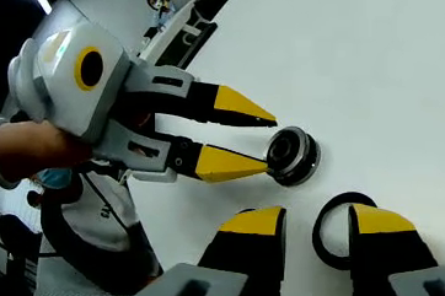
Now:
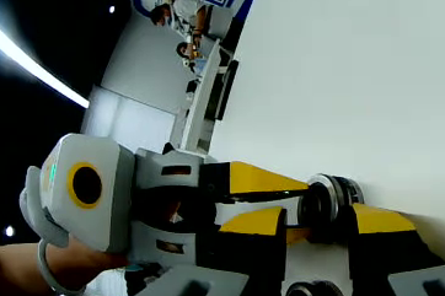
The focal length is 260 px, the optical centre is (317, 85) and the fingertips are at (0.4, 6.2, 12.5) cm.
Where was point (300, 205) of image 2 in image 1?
[271, 144]
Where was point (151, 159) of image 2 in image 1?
[142, 69]
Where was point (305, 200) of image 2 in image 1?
[276, 142]
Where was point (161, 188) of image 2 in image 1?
[148, 94]
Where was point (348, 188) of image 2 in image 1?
[314, 145]
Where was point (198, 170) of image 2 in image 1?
[189, 85]
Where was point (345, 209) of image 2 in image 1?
[310, 157]
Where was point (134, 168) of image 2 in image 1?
[127, 72]
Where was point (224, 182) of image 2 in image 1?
[210, 99]
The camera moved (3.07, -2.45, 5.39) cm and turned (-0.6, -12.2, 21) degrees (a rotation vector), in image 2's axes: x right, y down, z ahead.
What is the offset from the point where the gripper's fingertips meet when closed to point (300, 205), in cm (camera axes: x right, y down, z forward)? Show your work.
In image 1: (271, 144)
Lens distortion: too large to triangulate
Depth by eye ≈ 14.1 cm
Right of the camera ≈ -1.0 cm
Down from the camera ≈ 7.0 cm
From the fingertips = (right, down, depth) - fingertips = (-1.0, 7.0, 14.1) - (0.4, 6.2, 12.5) = (-1.4, 0.8, 1.6) cm
If I closed now, would that point be between the fingertips? no
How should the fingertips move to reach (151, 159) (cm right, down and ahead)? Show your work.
In image 1: (142, 69)
Lens distortion: too large to triangulate
Depth by eye ≈ 15.2 cm
Right of the camera ≈ -11.7 cm
Down from the camera ≈ 5.2 cm
From the fingertips = (right, down, depth) - fingertips = (-11.7, 5.2, 15.2) - (0.4, 6.2, 12.5) = (-12.1, -1.0, 2.7) cm
If I closed now, would that point be between the fingertips? no
